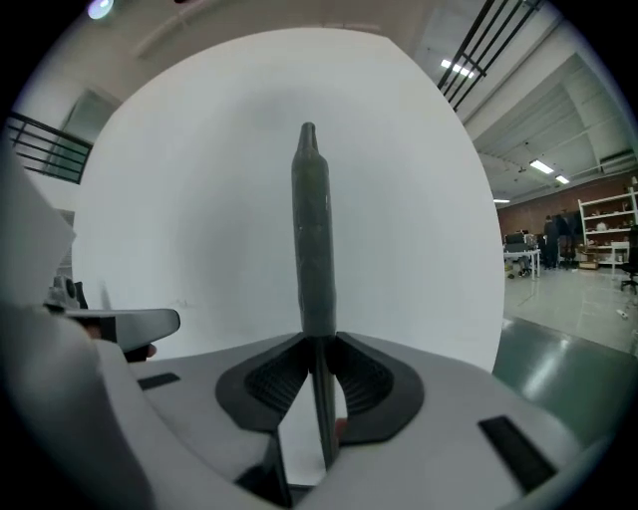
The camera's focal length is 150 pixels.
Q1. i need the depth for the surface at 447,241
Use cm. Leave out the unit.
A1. 24.4

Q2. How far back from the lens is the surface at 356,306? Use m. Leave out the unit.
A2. 0.252

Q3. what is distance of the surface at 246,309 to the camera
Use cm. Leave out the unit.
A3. 26.0

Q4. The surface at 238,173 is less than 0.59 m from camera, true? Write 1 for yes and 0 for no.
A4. 1

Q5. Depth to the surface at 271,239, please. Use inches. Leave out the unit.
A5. 10.3

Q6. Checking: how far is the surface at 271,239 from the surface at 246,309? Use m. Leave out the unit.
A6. 0.142

